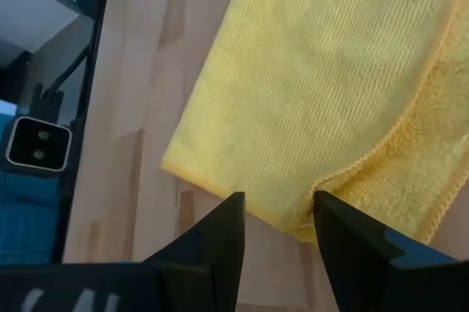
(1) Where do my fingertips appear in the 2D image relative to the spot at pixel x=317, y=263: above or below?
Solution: above
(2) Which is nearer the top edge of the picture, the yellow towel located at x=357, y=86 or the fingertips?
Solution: the yellow towel located at x=357, y=86
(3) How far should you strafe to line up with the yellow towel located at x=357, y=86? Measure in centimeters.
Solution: 3.7 cm right
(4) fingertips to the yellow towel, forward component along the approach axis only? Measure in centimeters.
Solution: 4.0 cm
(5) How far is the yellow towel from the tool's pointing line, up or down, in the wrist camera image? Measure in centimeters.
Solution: 3.9 cm up
